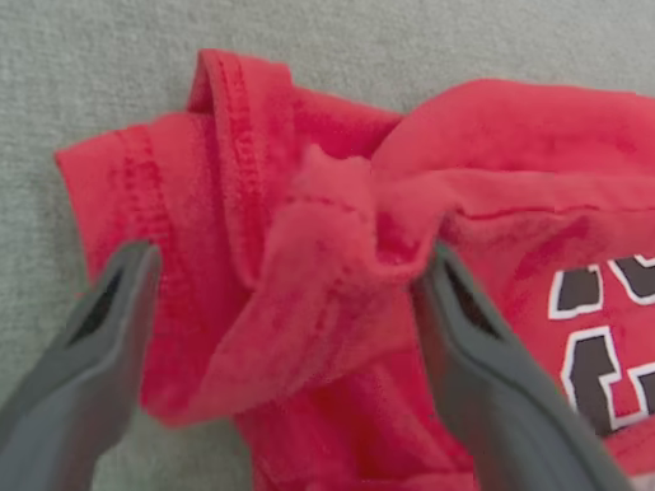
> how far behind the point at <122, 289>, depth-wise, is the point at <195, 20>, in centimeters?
6.2 cm
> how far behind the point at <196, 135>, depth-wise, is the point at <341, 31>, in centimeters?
5.8 cm
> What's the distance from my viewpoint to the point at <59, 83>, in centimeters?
12.3 cm
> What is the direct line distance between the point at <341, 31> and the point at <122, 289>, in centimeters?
12.0 cm
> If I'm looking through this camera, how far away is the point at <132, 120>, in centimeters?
12.9 cm
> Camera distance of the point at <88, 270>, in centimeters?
11.4 cm
